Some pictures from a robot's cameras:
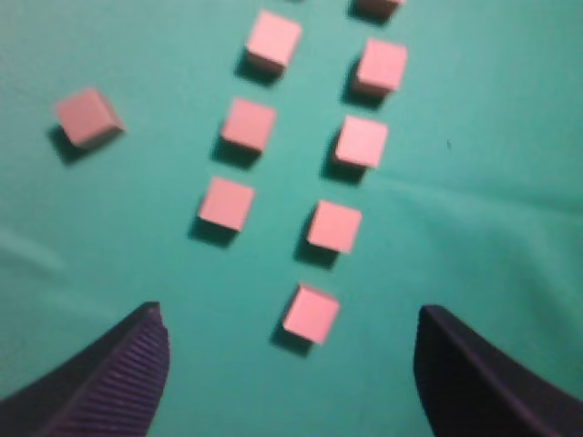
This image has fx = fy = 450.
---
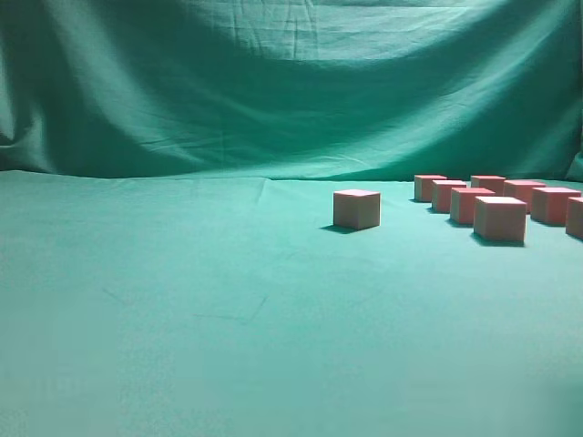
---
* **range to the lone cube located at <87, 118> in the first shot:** 30.2 centimeters
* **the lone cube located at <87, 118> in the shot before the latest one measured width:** 3.6 centimeters
